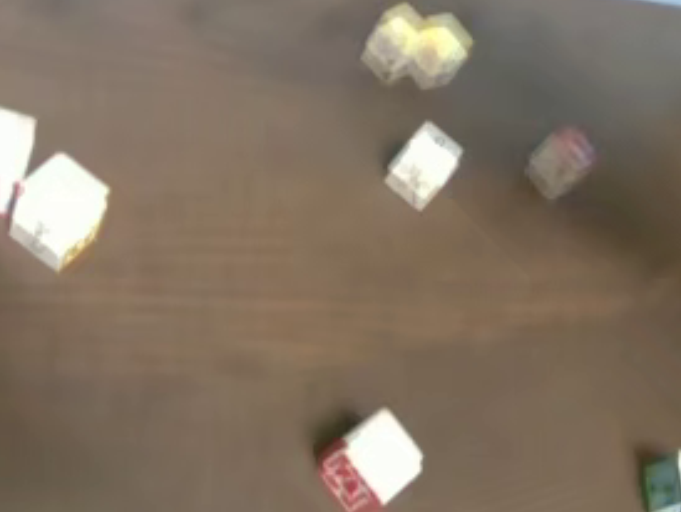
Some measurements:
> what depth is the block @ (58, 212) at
0.366 meters
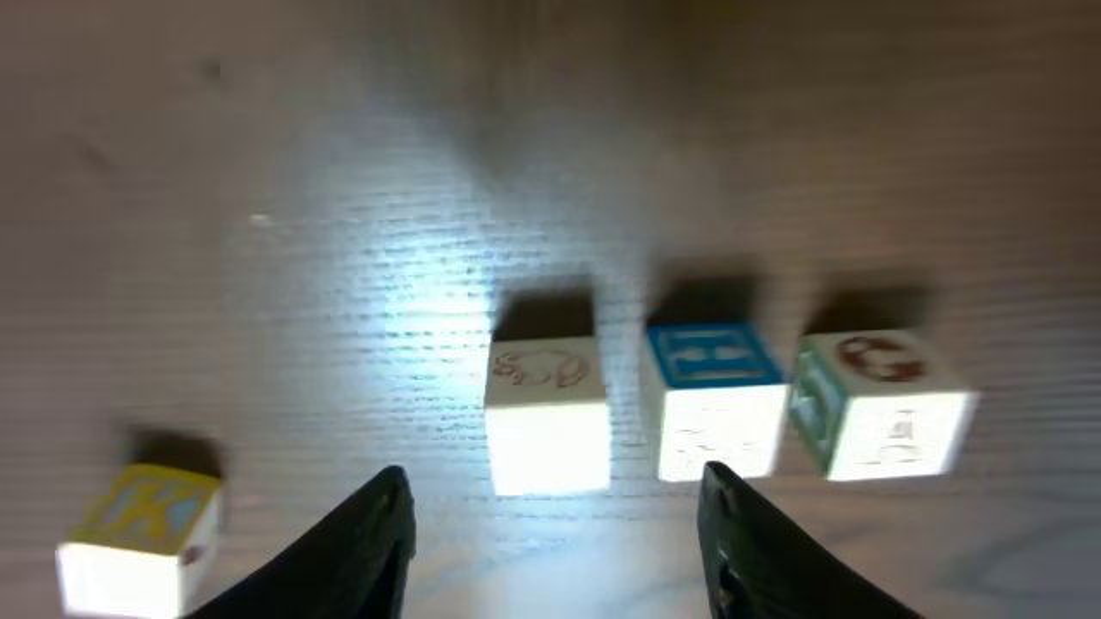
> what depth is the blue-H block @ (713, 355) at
0.149 meters
